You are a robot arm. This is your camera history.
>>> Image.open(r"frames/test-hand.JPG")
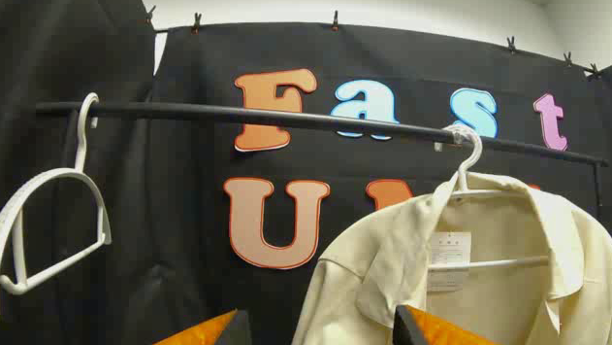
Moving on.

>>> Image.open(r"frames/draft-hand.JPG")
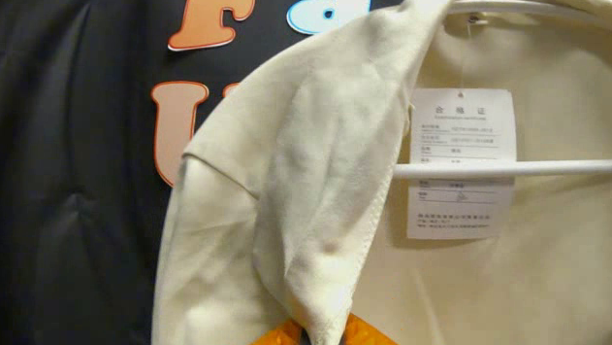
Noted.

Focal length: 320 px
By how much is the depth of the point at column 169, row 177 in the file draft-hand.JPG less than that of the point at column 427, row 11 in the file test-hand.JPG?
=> 104.6 centimeters
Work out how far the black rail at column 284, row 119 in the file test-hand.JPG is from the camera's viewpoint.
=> 30.0 centimeters
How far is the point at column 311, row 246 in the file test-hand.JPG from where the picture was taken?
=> 86.0 centimeters
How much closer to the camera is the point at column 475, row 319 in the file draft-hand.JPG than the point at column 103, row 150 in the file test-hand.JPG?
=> 57.3 centimeters
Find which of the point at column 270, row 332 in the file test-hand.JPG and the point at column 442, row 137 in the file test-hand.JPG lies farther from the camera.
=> the point at column 270, row 332 in the file test-hand.JPG
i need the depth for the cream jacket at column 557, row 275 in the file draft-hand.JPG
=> 11.2 centimeters
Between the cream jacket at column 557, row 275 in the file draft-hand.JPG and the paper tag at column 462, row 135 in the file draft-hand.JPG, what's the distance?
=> 9.9 centimeters
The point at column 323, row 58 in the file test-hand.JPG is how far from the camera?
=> 102.9 centimeters
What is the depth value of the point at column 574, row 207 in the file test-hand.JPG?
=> 27.9 centimeters
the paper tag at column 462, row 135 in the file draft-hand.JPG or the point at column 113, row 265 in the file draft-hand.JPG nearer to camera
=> the paper tag at column 462, row 135 in the file draft-hand.JPG
